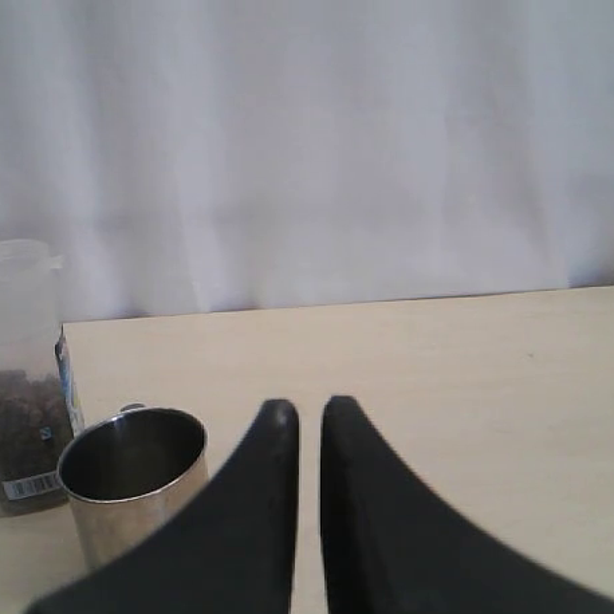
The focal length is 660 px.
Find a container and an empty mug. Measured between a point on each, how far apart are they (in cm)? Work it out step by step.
Container: pixel (0, 363), depth: about 40.9 cm
Empty mug: pixel (134, 475), depth: about 42.3 cm
Gap in the image plane: about 10.7 cm
Depth gap = 42.3 - 40.9 = 1.4 cm
Total distance = sqrt(gap in the image plane^2 + depth gap^2) = sqrt(10.7^2 + 1.4^2) = 10.8 cm
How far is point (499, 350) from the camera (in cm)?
61.1
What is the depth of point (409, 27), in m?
0.593
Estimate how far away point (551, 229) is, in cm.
68.7
